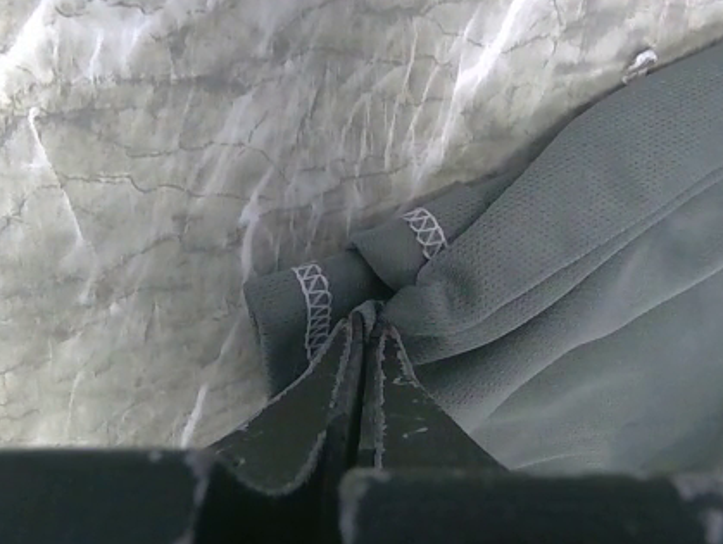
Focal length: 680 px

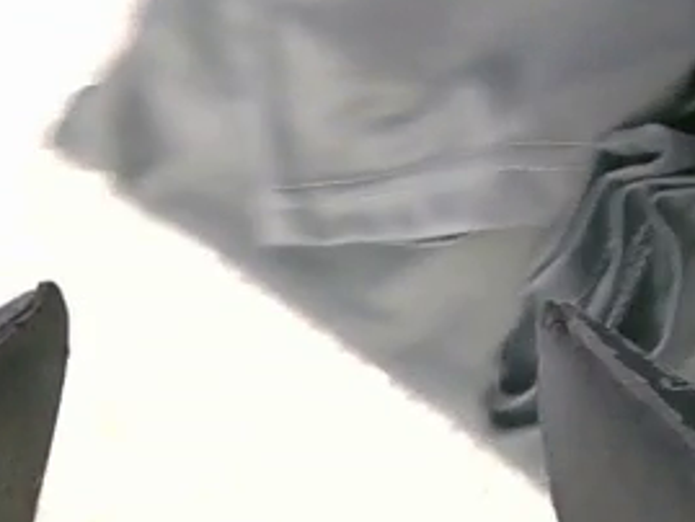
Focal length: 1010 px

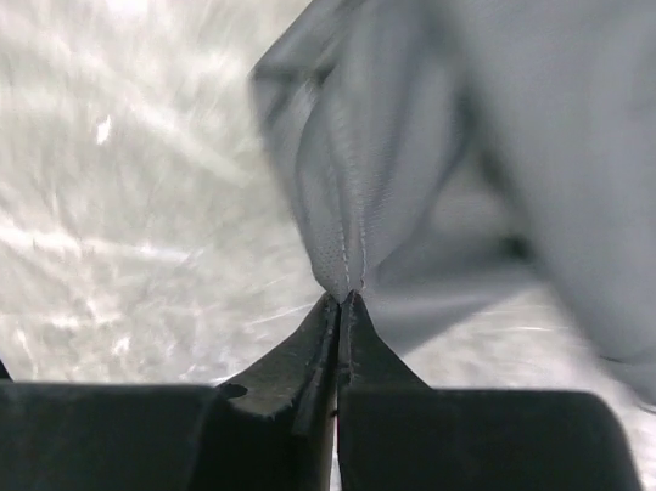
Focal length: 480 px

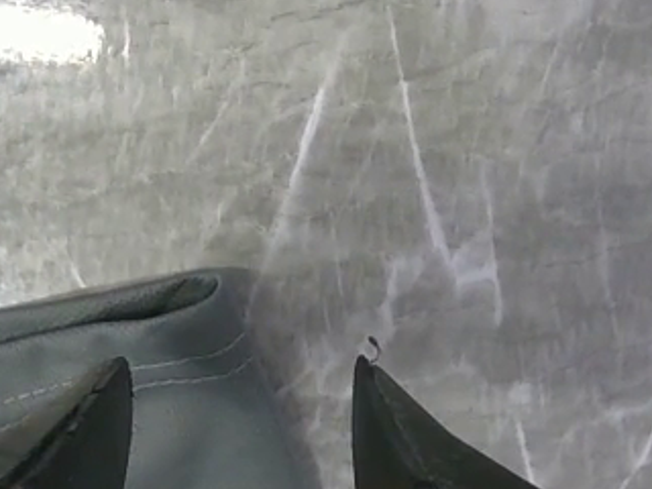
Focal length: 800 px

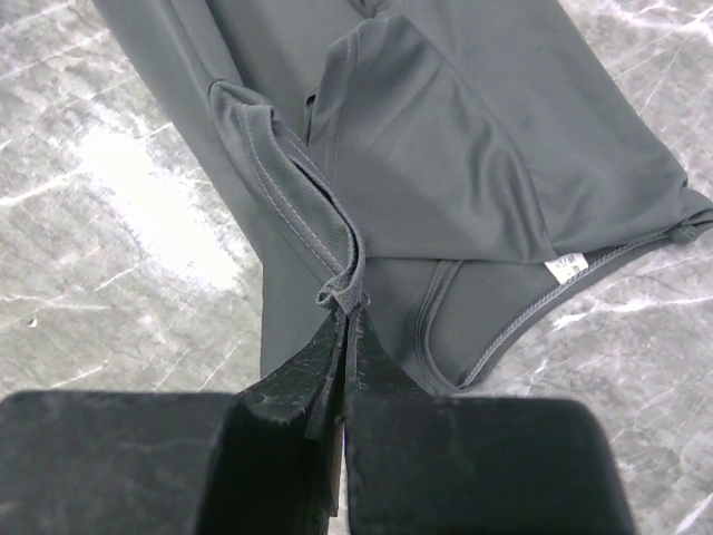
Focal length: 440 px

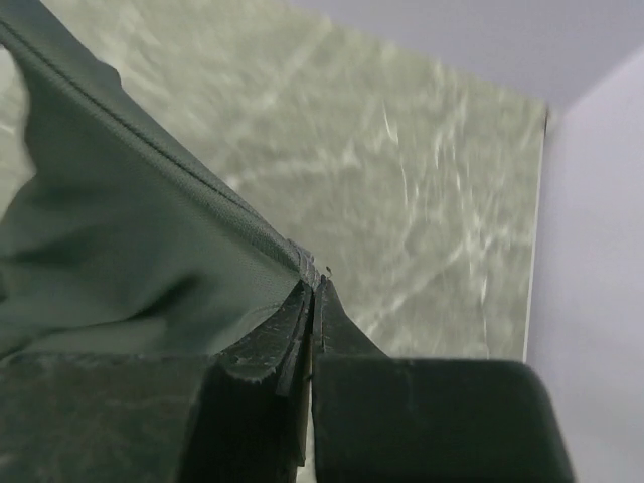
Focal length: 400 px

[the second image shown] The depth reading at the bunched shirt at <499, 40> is 278 millimeters.
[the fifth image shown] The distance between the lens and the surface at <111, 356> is 287 millimeters.
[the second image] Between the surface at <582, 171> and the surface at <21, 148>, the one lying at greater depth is the surface at <21, 148>.
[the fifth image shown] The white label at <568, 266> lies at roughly 270 millimeters from the camera.
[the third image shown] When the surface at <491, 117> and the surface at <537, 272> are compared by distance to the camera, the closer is the surface at <491, 117>.
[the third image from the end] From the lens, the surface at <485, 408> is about 179 millimeters away.
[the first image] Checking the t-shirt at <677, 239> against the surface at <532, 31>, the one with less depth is the surface at <532, 31>.
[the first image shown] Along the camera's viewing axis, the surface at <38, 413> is 153 millimeters out.
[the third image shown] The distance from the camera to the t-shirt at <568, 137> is 182 millimeters.
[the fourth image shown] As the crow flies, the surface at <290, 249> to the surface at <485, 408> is 56 millimeters.
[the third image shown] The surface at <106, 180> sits 180 millimeters from the camera.
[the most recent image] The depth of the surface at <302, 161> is 459 millimeters.
